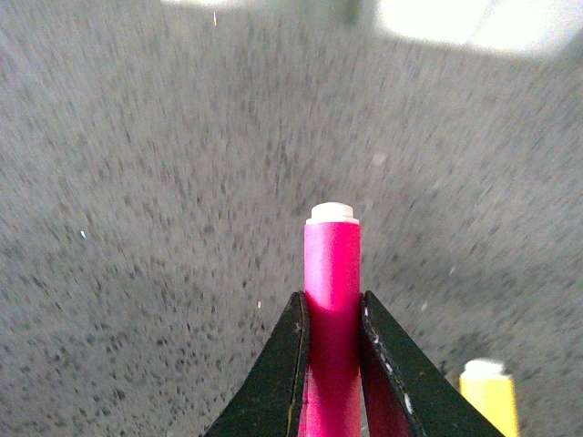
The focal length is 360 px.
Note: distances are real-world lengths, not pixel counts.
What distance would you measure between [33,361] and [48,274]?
0.04 meters

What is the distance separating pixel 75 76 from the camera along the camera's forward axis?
0.625 ft

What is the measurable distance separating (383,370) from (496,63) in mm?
179

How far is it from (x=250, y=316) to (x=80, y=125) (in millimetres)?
128

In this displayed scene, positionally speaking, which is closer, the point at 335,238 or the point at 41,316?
the point at 335,238

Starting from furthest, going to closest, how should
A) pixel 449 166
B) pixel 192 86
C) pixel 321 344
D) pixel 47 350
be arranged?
pixel 192 86 > pixel 449 166 > pixel 47 350 > pixel 321 344

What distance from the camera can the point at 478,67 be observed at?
182 millimetres

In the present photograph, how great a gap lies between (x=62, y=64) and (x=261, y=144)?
123 millimetres

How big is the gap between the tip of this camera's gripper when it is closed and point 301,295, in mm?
7

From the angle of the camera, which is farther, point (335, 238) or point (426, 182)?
point (426, 182)

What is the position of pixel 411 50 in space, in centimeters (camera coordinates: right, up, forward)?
(6.2, 9.0, 18.7)

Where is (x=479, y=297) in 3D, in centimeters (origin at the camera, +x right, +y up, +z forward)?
(7.3, -2.9, 14.1)

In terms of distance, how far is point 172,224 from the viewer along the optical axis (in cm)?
15.6

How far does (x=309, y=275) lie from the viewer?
0.09 m

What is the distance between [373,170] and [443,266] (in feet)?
0.17

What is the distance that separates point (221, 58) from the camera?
189mm

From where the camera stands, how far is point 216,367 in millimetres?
135

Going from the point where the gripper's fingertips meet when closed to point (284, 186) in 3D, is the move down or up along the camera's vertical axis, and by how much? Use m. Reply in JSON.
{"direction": "up", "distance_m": 0.039}

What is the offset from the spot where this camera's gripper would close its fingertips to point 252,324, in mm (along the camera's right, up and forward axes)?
(-23, -17, 40)

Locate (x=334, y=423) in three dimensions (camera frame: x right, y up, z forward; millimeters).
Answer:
(10, -46, 83)

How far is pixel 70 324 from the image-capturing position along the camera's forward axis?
0.472 ft

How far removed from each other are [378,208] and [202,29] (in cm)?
13.8

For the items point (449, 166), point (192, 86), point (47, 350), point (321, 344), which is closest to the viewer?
point (321, 344)

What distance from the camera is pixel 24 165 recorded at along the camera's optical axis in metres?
0.17

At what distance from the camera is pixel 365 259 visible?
148 millimetres

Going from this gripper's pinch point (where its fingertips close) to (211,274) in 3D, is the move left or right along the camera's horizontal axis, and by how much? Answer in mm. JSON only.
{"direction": "left", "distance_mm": 40}
